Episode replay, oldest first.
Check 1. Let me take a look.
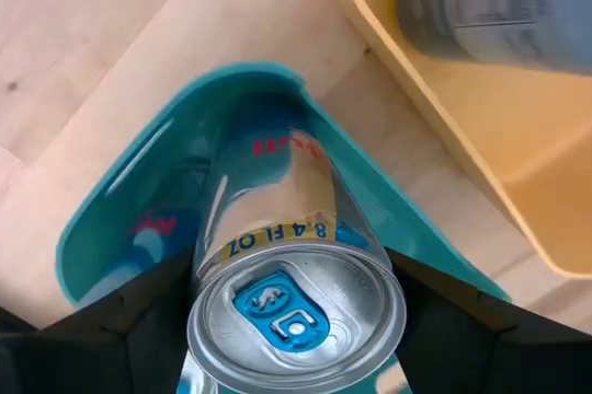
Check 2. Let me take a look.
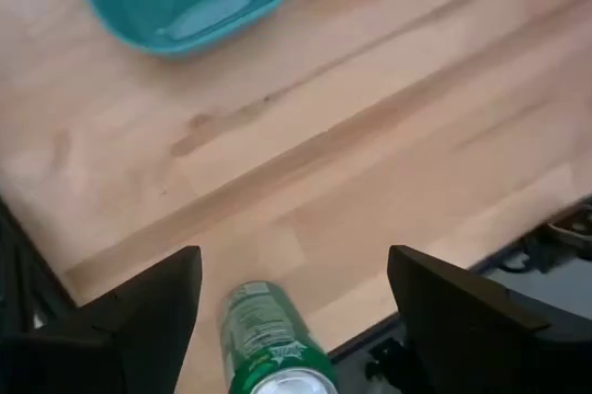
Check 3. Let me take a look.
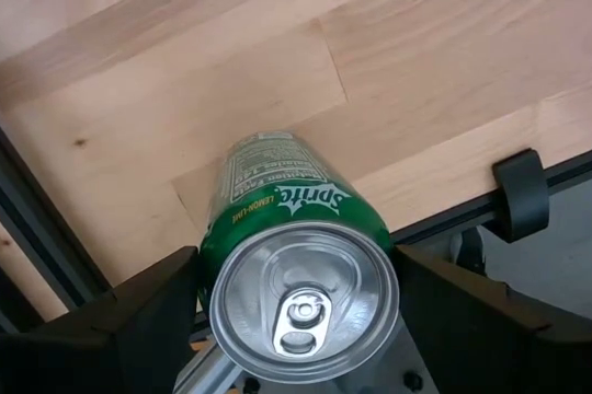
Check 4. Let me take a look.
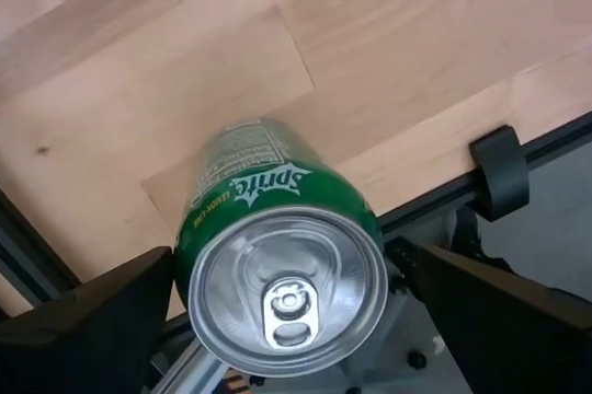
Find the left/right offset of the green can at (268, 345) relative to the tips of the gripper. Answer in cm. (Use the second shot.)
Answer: left by 0.5 cm
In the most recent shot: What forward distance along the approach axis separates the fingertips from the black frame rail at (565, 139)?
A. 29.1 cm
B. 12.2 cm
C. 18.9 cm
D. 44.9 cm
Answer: B
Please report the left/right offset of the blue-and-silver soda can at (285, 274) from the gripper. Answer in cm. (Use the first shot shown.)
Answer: left by 0.5 cm
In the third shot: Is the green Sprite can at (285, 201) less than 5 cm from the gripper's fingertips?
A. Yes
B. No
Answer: A
